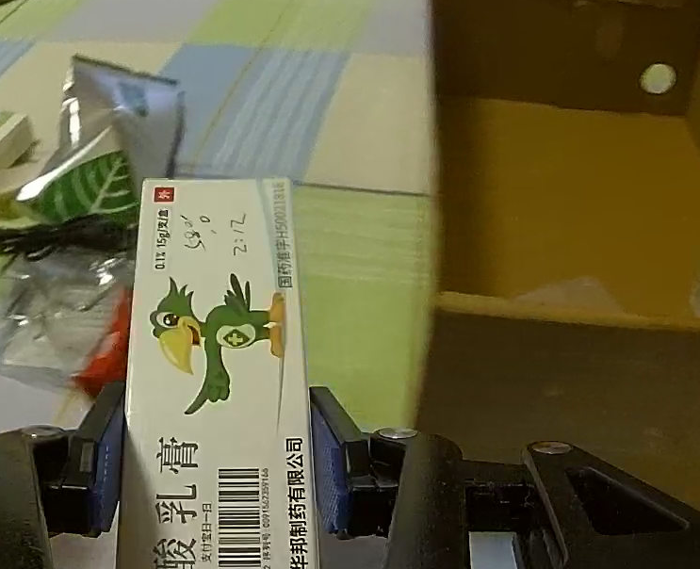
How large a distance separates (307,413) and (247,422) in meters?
0.012

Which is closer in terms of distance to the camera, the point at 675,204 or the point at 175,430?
the point at 175,430

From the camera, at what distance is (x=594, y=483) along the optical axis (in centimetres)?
8.5

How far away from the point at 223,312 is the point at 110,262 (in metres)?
0.227

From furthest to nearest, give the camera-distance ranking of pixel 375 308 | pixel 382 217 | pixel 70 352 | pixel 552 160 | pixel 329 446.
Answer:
1. pixel 552 160
2. pixel 382 217
3. pixel 375 308
4. pixel 70 352
5. pixel 329 446

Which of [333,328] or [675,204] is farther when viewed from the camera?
[675,204]

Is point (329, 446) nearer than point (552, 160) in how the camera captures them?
Yes

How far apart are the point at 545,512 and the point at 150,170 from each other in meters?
0.375

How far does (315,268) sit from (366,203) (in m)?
0.062

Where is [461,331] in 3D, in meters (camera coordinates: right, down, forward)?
(0.031, 0.013, 0.197)

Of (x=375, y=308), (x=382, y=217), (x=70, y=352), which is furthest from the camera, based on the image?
(x=382, y=217)

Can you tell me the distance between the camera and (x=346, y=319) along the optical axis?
0.360 meters

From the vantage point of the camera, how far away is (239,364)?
137 mm

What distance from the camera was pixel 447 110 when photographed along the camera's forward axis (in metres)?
0.488

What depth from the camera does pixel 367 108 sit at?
1.623 feet

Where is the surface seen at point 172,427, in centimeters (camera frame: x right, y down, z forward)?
(-3.2, 2.7, 12.8)

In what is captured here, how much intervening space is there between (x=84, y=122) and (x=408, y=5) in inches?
13.25

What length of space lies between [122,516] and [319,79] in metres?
0.451

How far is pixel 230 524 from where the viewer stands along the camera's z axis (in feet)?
0.394

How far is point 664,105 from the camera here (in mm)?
487

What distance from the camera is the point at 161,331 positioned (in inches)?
5.45

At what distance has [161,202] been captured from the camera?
0.157 metres

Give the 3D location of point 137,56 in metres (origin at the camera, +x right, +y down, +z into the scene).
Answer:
(-0.174, -0.191, 0.551)
